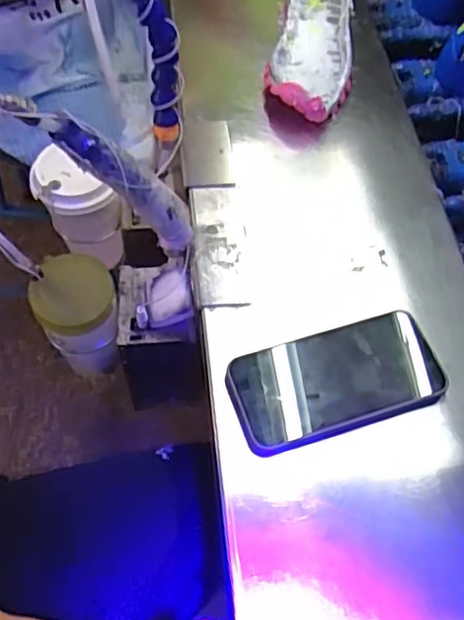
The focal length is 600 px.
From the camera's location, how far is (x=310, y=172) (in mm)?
607

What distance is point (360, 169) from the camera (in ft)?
1.968

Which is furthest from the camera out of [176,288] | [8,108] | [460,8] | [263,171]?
[460,8]

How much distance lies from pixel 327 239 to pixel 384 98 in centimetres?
21.9

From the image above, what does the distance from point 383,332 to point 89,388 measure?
0.876 meters

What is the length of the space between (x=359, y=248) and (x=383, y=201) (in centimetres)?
6.3

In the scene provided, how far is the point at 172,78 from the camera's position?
0.572m

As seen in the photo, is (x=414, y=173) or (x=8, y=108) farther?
(x=414, y=173)

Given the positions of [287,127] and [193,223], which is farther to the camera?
[287,127]

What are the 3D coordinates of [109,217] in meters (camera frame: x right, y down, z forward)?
(-0.127, -0.097, 0.628)

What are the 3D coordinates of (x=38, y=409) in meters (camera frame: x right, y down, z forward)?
(-0.400, 0.206, 1.248)

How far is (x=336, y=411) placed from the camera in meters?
0.454

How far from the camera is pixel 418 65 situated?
2.507ft

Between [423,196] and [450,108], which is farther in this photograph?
[450,108]

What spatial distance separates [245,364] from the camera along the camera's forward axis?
1.524 ft

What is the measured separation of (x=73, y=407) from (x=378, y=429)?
900 mm

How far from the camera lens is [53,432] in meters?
1.248

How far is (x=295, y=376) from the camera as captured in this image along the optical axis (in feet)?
1.528

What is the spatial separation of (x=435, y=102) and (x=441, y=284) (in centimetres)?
31.4

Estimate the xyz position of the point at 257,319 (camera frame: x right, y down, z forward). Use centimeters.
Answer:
(2.1, 0.8, 51.2)

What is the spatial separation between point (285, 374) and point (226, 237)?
149mm

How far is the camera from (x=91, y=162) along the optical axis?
447 mm

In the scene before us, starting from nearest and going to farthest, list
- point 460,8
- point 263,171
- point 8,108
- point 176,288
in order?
point 8,108 → point 176,288 → point 263,171 → point 460,8
